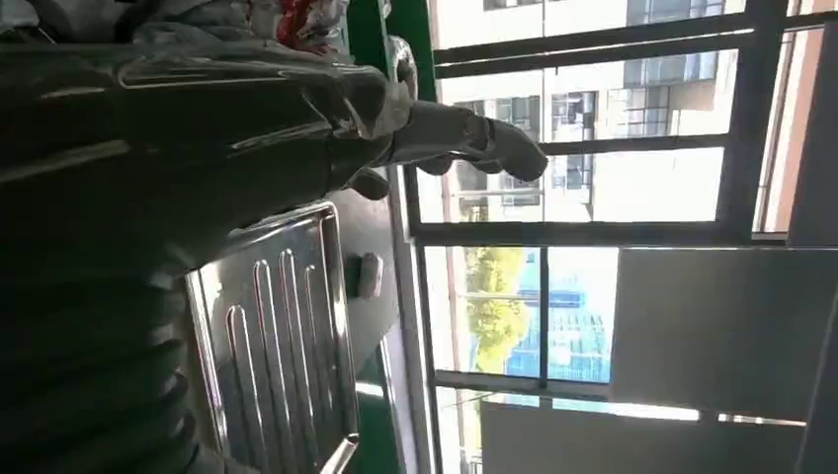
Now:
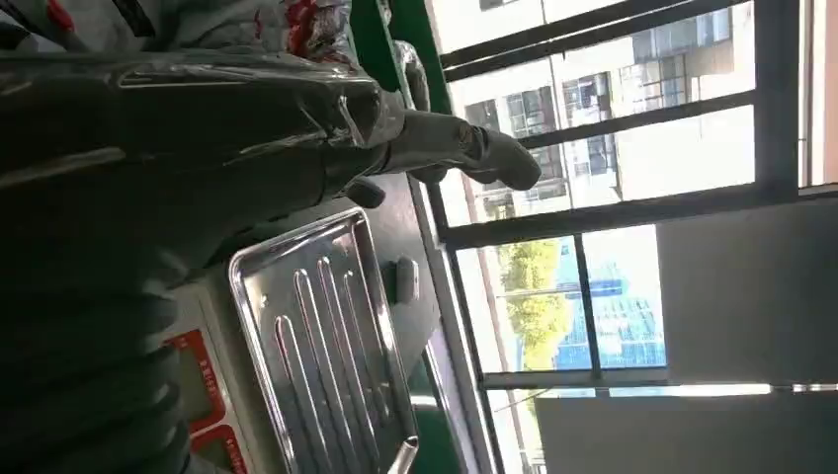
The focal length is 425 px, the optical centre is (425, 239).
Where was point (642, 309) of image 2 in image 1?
[596, 325]
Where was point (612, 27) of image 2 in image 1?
[606, 51]
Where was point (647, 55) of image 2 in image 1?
[636, 82]
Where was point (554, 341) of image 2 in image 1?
[509, 345]
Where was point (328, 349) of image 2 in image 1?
[279, 341]
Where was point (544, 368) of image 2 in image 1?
[495, 371]
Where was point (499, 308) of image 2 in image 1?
[459, 307]
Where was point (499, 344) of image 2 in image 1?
[454, 342]
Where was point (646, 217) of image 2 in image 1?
[612, 240]
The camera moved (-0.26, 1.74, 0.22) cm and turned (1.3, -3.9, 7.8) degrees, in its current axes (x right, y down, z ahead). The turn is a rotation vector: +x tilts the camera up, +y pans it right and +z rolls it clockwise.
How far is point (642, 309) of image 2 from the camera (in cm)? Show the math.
Match in image 1: (596, 325)
Lens distortion: small
With the camera's turn undone = (596, 325) rotated by (-1.3, 3.9, -7.8) degrees = (643, 311)
Parallax in y = 311 - 309 = 2 px, too small to triangulate
Depth ≈ 214.6 cm
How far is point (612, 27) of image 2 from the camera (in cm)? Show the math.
Match in image 1: (606, 51)
Lens distortion: small
With the camera's turn undone = (606, 51) rotated by (-1.3, 3.9, -7.8) degrees = (612, 32)
Parallax in y = 32 - 27 = 5 px, too small to triangulate
Depth ≈ 193.3 cm
